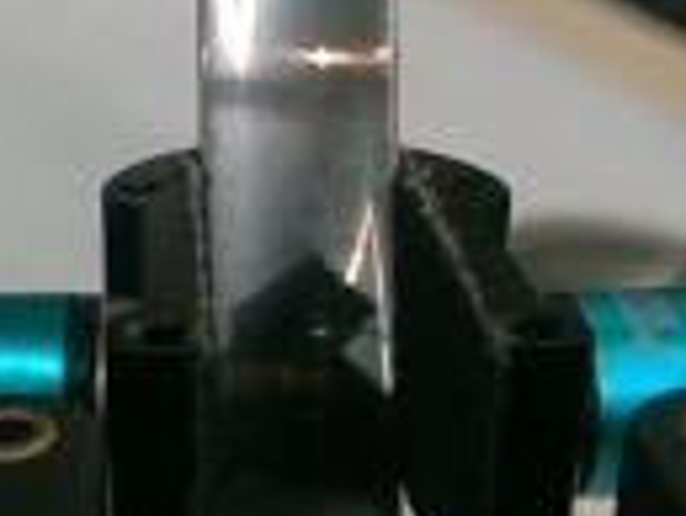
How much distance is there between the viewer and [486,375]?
3.09 inches

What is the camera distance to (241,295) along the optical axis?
9.4cm

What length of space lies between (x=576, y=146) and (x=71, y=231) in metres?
0.183

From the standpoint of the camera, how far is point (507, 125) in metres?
0.422

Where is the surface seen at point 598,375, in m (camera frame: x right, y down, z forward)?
(0.017, 0.008, 0.081)

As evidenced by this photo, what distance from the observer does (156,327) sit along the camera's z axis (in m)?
0.079

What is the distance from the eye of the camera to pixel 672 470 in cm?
6.7

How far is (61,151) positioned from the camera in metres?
0.369

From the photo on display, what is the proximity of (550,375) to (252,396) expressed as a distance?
0.087 ft

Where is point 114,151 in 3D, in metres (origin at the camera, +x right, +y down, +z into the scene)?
(-0.076, -0.035, 0.374)

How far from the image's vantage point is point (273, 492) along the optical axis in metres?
0.092

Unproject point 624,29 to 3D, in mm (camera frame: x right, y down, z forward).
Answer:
(113, -94, 489)

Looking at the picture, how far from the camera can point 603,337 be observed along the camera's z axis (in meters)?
0.083

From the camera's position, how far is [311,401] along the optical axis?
9.4cm
